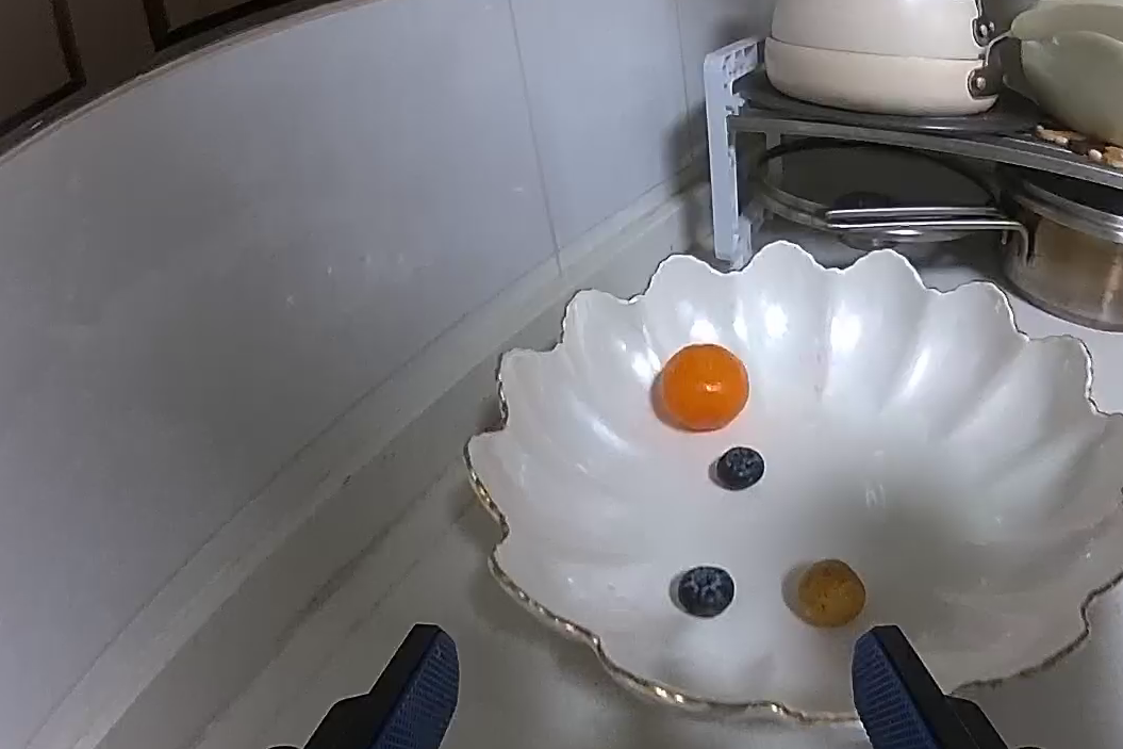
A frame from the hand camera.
[request] width of the orange fruit seen at 700,386? No need to be exact. Answer in a sentence.
[reply] Side to side, the width of the orange fruit seen at 700,386 is about 0.05 meters.
[request] Give the depth of the orange fruit seen at 700,386 relative to the camera. No need to be exact. Answer in a sentence.
[reply] From the viewpoint of this photo, the orange fruit seen at 700,386 is 0.32 meters away.
[request] What's the z-distance of the white scalloped bowl from the camera? No need to be exact. Answer in a sentence.
[reply] From the viewpoint of this photo, the white scalloped bowl is 0.31 meters away.
